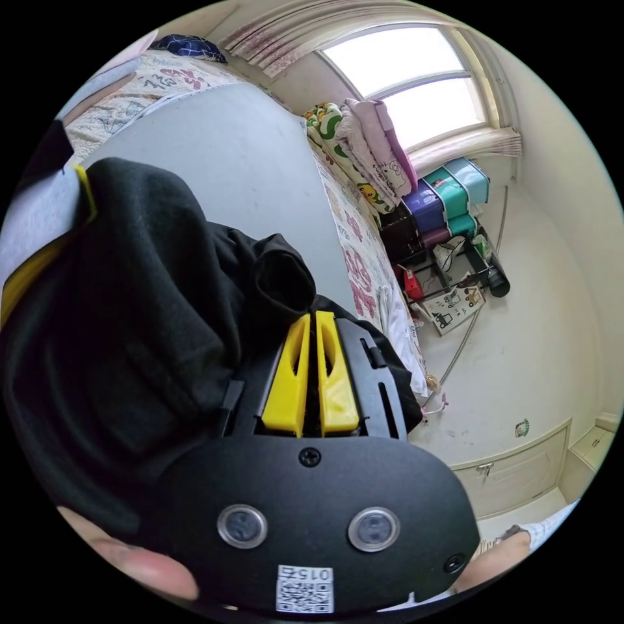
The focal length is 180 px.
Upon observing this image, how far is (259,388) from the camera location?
0.070 m

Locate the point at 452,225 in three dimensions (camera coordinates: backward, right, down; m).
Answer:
(-1.629, 1.626, -1.054)

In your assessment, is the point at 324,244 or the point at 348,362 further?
the point at 324,244

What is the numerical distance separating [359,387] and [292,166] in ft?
1.861

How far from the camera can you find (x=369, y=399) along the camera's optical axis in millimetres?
65

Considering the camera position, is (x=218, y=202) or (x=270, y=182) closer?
(x=218, y=202)

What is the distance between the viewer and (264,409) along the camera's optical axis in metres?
0.063

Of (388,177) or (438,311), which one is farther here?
(438,311)

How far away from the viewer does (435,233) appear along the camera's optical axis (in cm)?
177.2

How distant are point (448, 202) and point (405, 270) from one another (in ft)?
3.149

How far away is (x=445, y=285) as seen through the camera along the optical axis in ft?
6.259

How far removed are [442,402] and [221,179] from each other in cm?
248.2

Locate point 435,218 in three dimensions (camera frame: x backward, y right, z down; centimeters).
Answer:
(-161.3, 135.4, -109.2)

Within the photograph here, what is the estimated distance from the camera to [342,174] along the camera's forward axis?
1084 millimetres

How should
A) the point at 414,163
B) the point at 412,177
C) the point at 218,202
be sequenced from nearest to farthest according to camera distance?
the point at 218,202
the point at 412,177
the point at 414,163

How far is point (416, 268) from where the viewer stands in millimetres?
2228

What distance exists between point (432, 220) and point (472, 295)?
1.033 m

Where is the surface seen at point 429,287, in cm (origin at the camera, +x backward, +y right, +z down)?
(-210.9, 152.0, -37.4)

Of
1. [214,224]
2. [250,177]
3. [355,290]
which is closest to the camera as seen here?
[214,224]

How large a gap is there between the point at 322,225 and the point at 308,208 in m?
0.057

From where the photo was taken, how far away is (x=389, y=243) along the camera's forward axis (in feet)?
6.162

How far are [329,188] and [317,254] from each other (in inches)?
21.29

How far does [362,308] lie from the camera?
53.1 cm
